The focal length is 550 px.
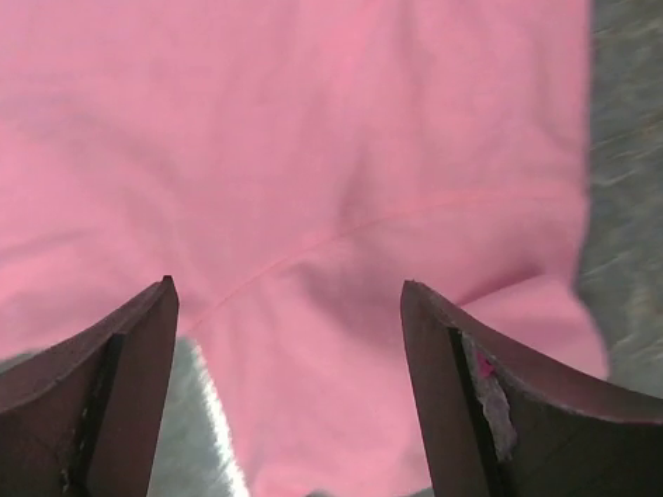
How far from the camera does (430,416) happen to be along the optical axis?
0.125 meters

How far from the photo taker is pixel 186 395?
0.937ft

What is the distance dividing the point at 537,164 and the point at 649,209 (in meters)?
0.056

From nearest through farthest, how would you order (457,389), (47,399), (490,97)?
(47,399)
(457,389)
(490,97)

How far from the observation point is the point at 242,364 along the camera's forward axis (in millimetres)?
283

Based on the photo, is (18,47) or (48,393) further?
(18,47)

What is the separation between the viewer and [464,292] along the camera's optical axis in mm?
274

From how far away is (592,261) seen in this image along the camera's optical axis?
0.888 feet

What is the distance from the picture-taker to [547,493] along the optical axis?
69 millimetres

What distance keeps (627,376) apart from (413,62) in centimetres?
18.3

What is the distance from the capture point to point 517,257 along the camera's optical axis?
0.885 ft

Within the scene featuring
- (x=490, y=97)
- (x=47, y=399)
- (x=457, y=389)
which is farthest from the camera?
(x=490, y=97)

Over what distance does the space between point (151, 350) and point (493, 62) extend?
227mm

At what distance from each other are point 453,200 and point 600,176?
0.071 meters

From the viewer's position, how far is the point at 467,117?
0.276 metres

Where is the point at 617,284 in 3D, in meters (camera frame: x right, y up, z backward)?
(0.135, -0.017, -0.270)

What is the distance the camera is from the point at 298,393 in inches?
11.05

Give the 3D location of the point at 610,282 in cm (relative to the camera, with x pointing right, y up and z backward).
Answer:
(13.2, -1.6, -27.0)

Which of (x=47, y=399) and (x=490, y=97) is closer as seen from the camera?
(x=47, y=399)

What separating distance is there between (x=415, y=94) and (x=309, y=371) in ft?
0.491

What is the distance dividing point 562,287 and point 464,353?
0.185 meters

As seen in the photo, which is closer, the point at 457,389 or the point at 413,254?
the point at 457,389

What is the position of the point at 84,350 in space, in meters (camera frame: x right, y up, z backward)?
(-0.044, -0.018, -0.095)
